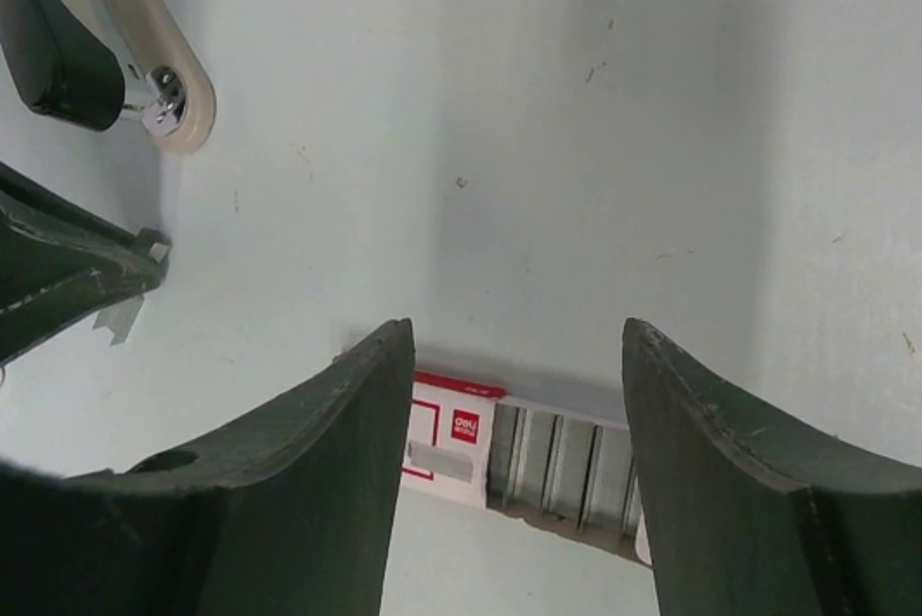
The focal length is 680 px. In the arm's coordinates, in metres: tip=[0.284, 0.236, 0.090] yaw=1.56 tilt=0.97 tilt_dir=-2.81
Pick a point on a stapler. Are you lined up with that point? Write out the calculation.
Stapler: pixel (99, 54)
Where the gripper would land if it went straight down: (610, 314)
Gap right in the picture ≈ -0.172 m
Gap up in the picture ≈ 0.091 m
Picture right, in the arm's axes = (cos(yaw), sin(yaw)) = (cos(1.56), sin(1.56)) = (0.011, 1.000)
Picture up, in the arm's axes = (-sin(yaw), cos(yaw)) = (-1.000, 0.011)
Move = gap right × picture right + gap up × picture up = -0.172 × (0.011, 1.000) + 0.091 × (-1.000, 0.011) = (-0.093, -0.171) m
Goal = tip + move = (0.284, 0.236) + (-0.093, -0.171) = (0.191, 0.065) m
Distance to move = √((-0.093)² + (-0.171)²) = 0.195 m
Lined up (within 0.02 m)? 0.195 ≥ 0.02, so no
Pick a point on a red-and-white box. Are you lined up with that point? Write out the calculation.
Red-and-white box: pixel (449, 438)
Where the gripper would land if it went straight down: (610, 314)
Gap right in the picture ≈ -0.054 m
Gap up in the picture ≈ -0.042 m
Picture right, in the arm's axes = (cos(yaw), sin(yaw)) = (cos(1.56), sin(1.56)) = (0.011, 1.000)
Picture up, in the arm's axes = (-sin(yaw), cos(yaw)) = (-1.000, 0.011)
Move = gap right × picture right + gap up × picture up = -0.054 × (0.011, 1.000) + (-0.042) × (-1.000, 0.011) = (0.041, -0.054) m
Goal = tip + move = (0.284, 0.236) + (0.041, -0.054) = (0.325, 0.182) m
Distance to move = √(0.041² + (-0.054)²) = 0.068 m
Lined up (within 0.02 m)? 0.068 ≥ 0.02, so no
